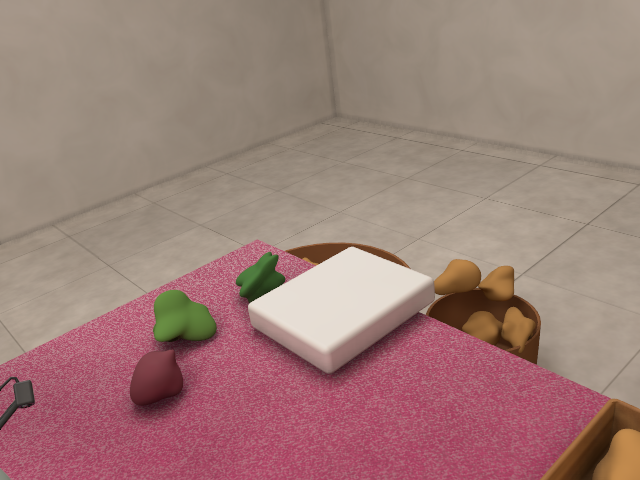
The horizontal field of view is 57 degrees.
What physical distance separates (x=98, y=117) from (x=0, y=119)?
1.939ft

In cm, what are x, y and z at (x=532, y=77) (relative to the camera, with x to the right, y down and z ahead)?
(135.7, -103.8, 377.0)

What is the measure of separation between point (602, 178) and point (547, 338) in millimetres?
1620

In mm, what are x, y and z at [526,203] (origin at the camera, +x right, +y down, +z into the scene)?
(1152, -204, 3295)

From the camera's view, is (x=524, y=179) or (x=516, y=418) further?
(x=524, y=179)

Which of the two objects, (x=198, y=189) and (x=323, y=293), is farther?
(x=198, y=189)

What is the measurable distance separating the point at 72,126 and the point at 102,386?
3.133 m

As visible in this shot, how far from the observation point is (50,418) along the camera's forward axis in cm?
102.9

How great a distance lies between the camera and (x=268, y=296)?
1.181 metres

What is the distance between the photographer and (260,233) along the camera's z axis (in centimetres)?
338.1

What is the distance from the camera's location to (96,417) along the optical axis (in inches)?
40.02

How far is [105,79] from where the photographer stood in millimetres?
3866

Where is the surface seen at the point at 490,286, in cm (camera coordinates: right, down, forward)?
(57.2, 15.6, 198.0)

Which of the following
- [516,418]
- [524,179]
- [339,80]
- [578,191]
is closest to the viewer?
[516,418]

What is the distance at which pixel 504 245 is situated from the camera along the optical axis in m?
2.914

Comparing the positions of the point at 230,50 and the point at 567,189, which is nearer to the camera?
the point at 567,189

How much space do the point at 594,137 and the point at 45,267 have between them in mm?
3342

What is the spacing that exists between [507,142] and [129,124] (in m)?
2.613

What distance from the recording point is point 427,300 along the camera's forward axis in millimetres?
1169

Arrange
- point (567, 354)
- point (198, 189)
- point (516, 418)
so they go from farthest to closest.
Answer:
point (198, 189)
point (567, 354)
point (516, 418)

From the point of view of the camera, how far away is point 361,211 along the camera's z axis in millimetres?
3473

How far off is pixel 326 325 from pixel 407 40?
12.350ft

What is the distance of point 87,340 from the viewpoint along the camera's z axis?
1.230 metres
